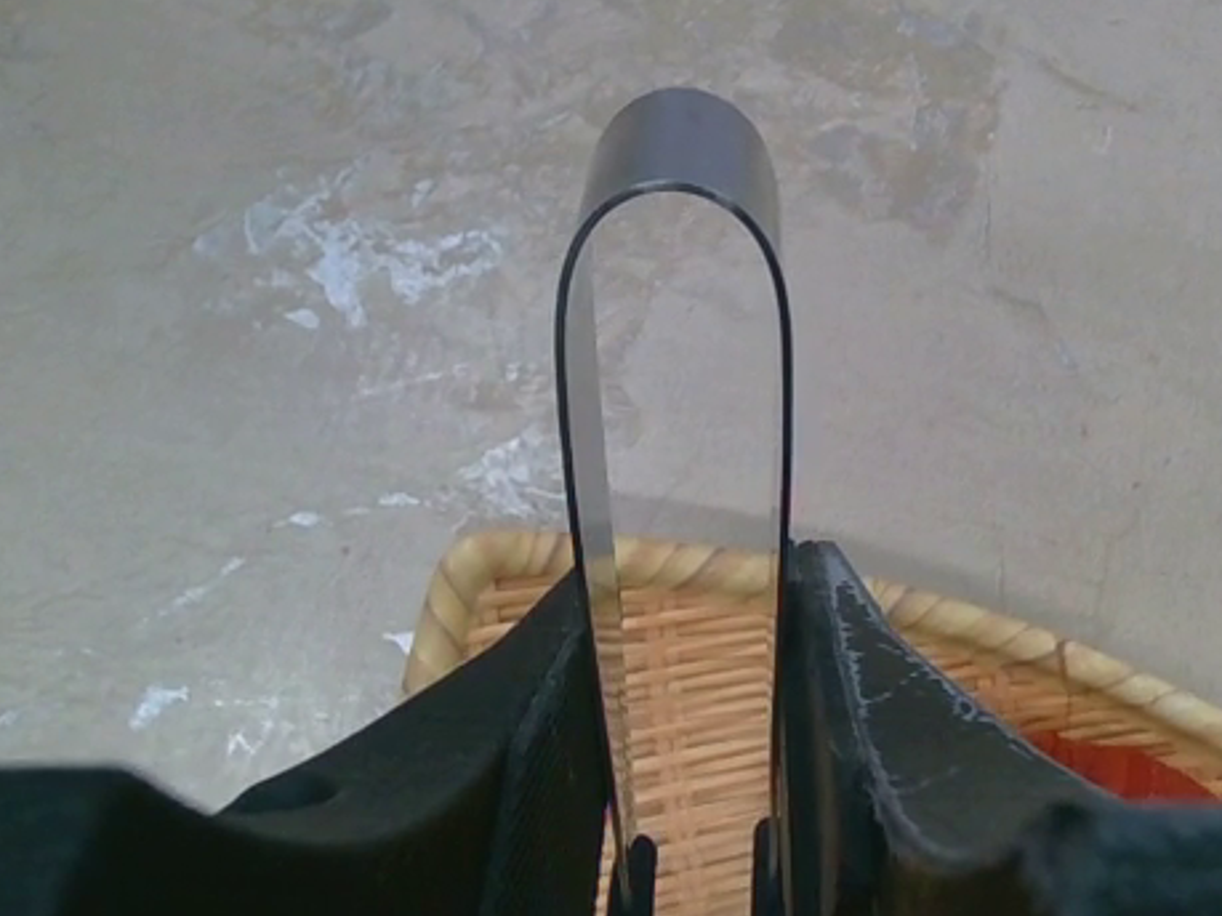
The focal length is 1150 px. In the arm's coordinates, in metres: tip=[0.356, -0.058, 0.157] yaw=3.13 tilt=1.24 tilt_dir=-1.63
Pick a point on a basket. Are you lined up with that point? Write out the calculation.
Basket: pixel (483, 592)
Spot straight below the gripper: (668, 679)
Gap right in the picture ≈ -0.041 m
Gap up in the picture ≈ 0.016 m
Picture right, in the arm's axes = (cos(yaw), sin(yaw)) = (cos(3.13), sin(3.13)) = (-1.000, 0.012)
Picture up, in the arm's axes = (-sin(yaw), cos(yaw)) = (-0.012, -1.000)
Move = gap right × picture right + gap up × picture up = -0.041 × (-1.000, 0.012) + 0.016 × (-0.012, -1.000) = (0.041, -0.016) m
Target = tip + move = (0.356, -0.058) + (0.041, -0.016) = (0.397, -0.074) m
Length of the move = √(0.041² + (-0.016)²) = 0.044 m
Lined up (within 0.02 m)? 0.044 ≥ 0.02, so no
